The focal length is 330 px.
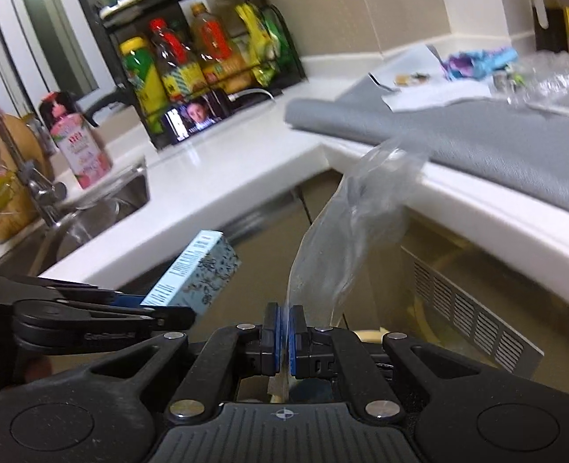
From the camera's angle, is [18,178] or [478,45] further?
[18,178]

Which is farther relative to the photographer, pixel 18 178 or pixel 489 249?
pixel 18 178

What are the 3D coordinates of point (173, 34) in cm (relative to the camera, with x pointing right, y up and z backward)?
(-26.1, 46.2, -65.8)

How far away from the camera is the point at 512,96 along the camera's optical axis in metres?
0.278

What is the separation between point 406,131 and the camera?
0.900 feet

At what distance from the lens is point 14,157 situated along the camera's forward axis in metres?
0.613

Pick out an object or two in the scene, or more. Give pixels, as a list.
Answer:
- crumpled clear plastic wrapper [351, 239]
- carton [196, 275]

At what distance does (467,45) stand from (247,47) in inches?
19.52

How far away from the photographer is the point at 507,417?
0.153ft

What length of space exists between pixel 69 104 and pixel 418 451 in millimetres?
975

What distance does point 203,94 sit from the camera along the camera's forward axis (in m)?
0.697

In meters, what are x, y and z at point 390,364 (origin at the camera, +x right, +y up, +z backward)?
(0.028, -0.035, -0.081)

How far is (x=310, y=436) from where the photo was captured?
1.96 inches

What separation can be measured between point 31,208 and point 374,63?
0.911 m

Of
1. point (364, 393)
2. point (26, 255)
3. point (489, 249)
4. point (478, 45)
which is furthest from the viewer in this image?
point (26, 255)

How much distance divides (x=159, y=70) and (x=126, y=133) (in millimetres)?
237

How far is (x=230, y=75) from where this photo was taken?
702mm

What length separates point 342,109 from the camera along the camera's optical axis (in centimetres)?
36.9
